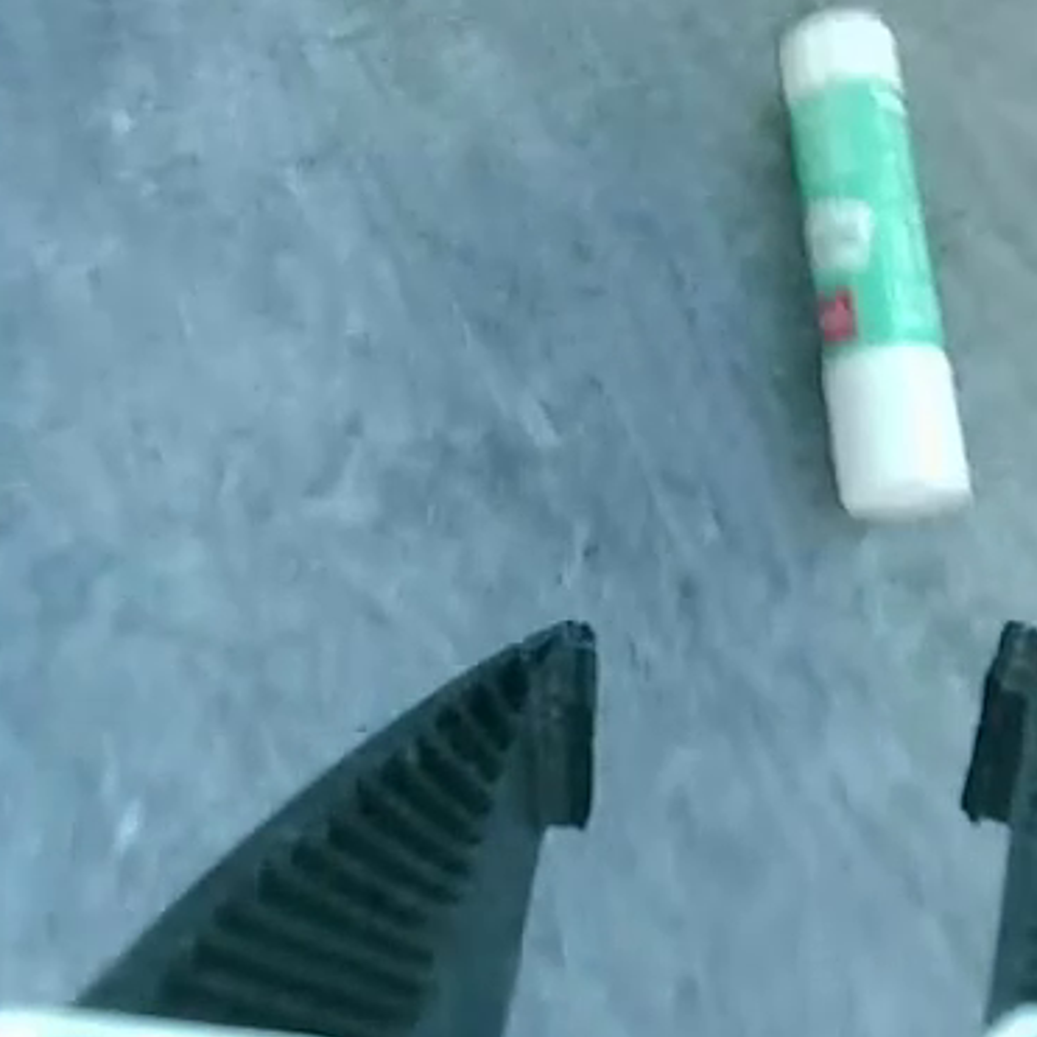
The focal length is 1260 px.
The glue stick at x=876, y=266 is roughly 1.9 cm across.
